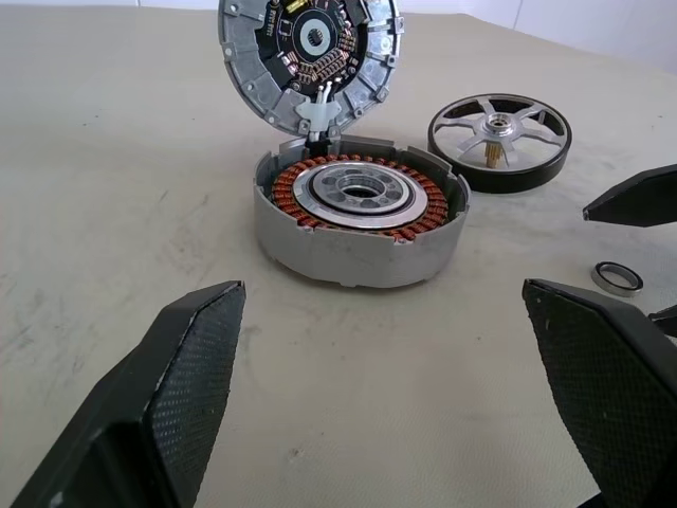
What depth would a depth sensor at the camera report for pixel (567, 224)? 227 mm.
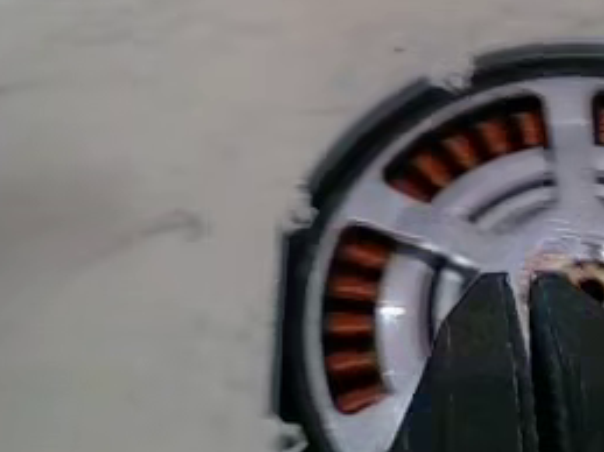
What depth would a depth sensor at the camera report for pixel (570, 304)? 88 mm.
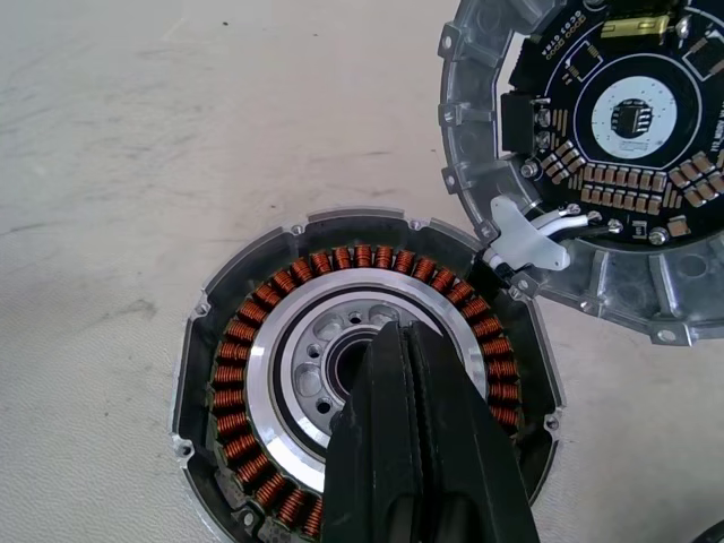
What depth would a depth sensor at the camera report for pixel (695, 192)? 83 mm.
